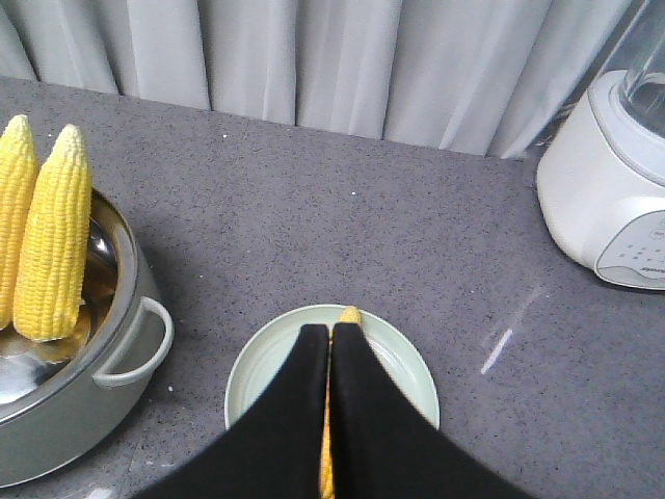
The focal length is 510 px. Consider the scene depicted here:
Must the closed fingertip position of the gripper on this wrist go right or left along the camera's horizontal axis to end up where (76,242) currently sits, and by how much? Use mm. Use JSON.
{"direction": "left", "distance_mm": 213}

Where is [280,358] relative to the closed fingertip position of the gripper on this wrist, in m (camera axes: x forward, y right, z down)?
(0.394, -0.054, 0.094)

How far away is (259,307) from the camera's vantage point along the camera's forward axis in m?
0.562

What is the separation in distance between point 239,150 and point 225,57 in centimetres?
12.3

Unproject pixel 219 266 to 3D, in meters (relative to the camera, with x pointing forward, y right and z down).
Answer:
(0.589, -0.131, 0.038)

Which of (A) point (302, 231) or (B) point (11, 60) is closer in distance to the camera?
(A) point (302, 231)

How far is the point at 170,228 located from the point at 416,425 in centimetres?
57.9

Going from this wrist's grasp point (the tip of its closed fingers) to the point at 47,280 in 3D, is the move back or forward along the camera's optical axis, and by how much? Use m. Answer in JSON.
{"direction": "forward", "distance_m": 0.298}

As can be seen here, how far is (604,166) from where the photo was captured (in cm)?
54.8

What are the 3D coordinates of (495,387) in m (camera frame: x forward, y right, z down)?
(0.538, 0.167, 0.160)

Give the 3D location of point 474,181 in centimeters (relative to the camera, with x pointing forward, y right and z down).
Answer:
(72.8, 19.7, -7.4)

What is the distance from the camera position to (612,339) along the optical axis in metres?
0.592

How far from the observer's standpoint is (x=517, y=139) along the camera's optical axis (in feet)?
2.397

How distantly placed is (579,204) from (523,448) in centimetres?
27.5

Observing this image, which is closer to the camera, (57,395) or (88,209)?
(57,395)

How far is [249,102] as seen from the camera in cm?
73.8

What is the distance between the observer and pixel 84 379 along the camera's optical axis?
1.198ft

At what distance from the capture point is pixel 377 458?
2.62 inches

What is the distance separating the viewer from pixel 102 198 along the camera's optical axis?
449 mm

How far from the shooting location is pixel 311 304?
571 millimetres

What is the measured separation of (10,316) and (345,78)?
47.4 centimetres

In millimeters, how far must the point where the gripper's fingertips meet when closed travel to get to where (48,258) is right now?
373

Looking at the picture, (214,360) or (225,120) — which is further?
(225,120)

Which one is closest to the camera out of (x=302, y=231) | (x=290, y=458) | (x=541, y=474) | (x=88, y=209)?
(x=290, y=458)

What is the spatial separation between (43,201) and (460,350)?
0.425 meters

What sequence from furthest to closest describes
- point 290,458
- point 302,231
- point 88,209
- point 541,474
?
point 302,231
point 541,474
point 88,209
point 290,458

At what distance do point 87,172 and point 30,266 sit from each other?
0.289 feet
